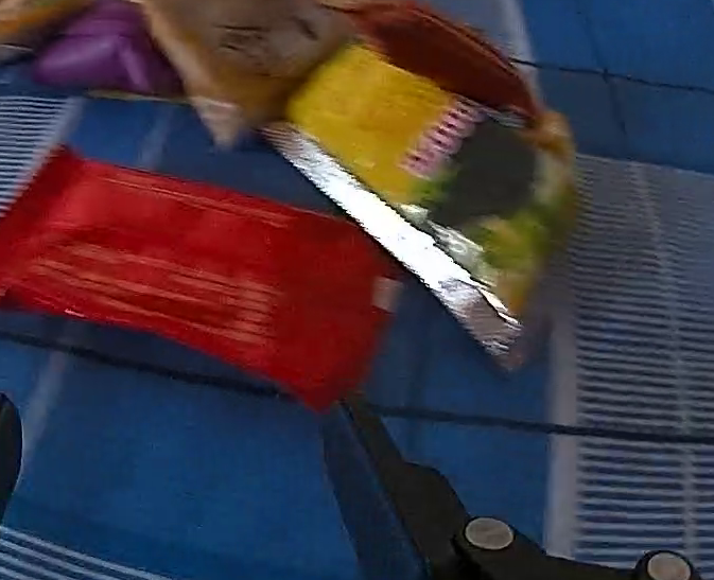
Compute the depth of point 192,490 in camera coordinates. I need it in cm. Just the number.
14.6
From this vantage point, how far off is point 674,197? I need it in cm. Just the number.
21.4
Depth of point 18,558 from the viewer? I need it in cm. Just the number.
12.9
what is distance between point 192,490 and point 458,67
I need it in cm. Just the number.
13.0
If you stretched a string from point 76,235 straight to point 674,197, how long would it be? I need it in cm. Just the number.
19.9
Point 76,235 closer than 8.2cm to the lens? (Y/N)
N
How far into the scene is point 598,310, counting from the camera? I need it in cm. Just the number.
18.5
